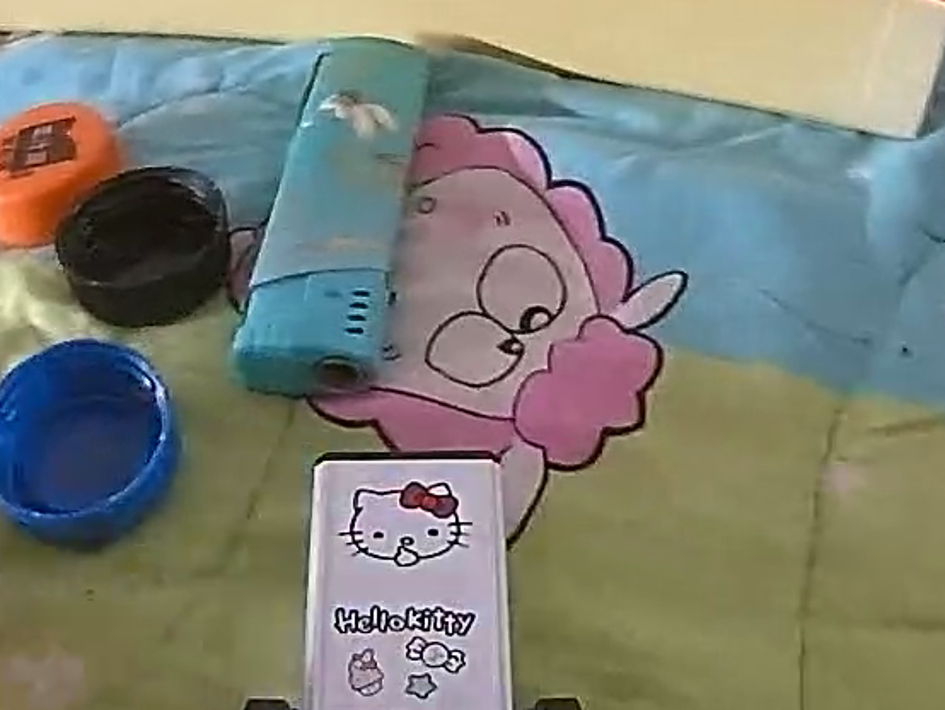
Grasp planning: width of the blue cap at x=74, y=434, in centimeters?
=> The blue cap at x=74, y=434: about 3 cm.
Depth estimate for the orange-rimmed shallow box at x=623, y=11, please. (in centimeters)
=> Roughly 19 cm from the viewpoint.
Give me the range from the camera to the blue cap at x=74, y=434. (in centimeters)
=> The camera is 16 cm from the blue cap at x=74, y=434.
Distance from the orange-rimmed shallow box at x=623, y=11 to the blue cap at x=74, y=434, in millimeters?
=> Just about 127 mm.
